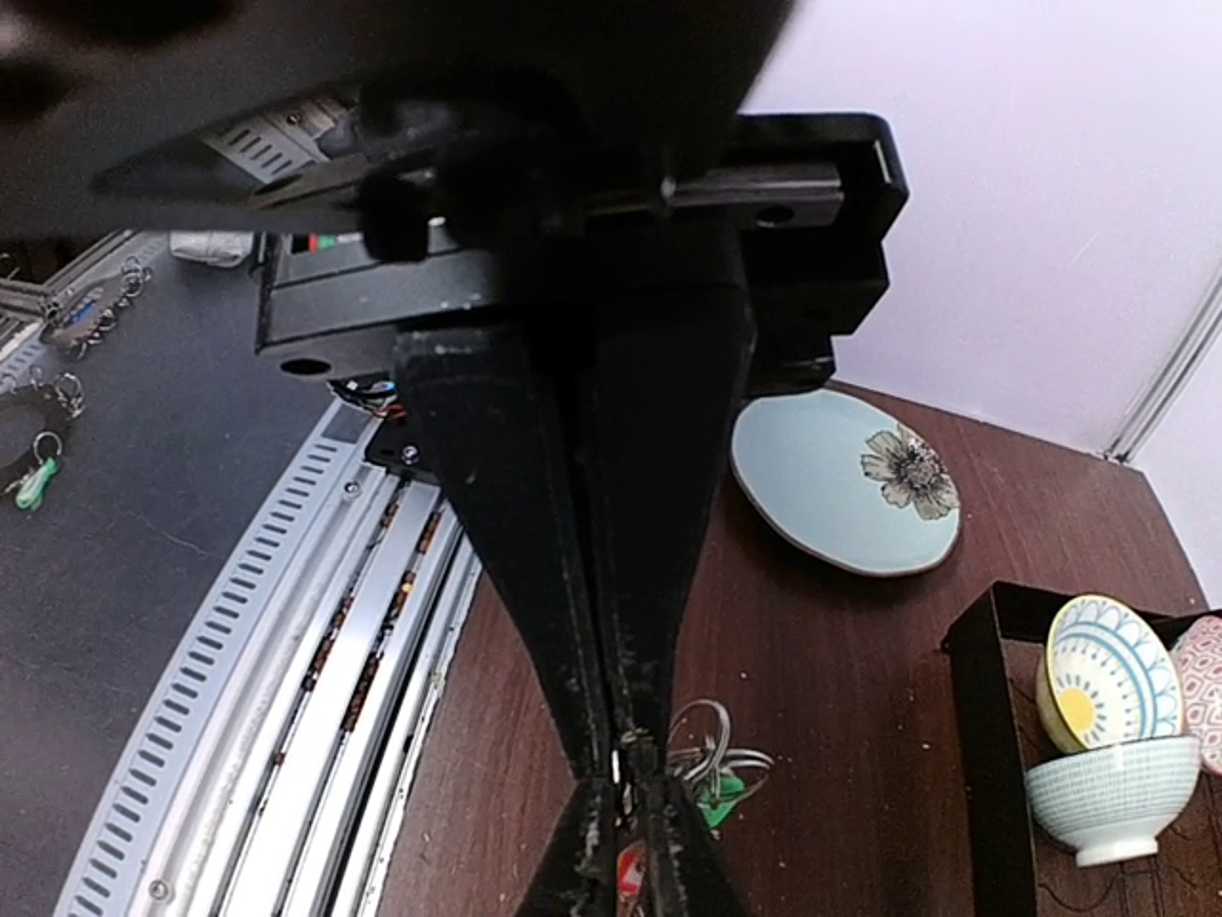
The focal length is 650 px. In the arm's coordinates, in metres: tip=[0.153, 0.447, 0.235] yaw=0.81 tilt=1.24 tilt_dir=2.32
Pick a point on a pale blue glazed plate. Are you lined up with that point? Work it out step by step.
Pale blue glazed plate: at (837, 476)
Going straight down, the gripper lands: below the picture
Gap right in the picture ≈ 0.210 m
Gap up in the picture ≈ 0.317 m
Picture right, in the arm's axes = (cos(yaw), sin(yaw)) = (cos(0.81), sin(0.81)) = (0.689, 0.724)
Picture up, in the arm's axes = (-sin(yaw), cos(yaw)) = (-0.724, 0.689)
Move = gap right × picture right + gap up × picture up = 0.210 × (0.689, 0.724) + 0.317 × (-0.724, 0.689) = (-0.085, 0.370) m
New position = tip + move = (0.153, 0.447) + (-0.085, 0.370) = (0.068, 0.817) m
Distance to move = √((-0.085)² + 0.370²) = 0.380 m
Lined up (within 0.02 m)? 0.380 ≥ 0.02, so no
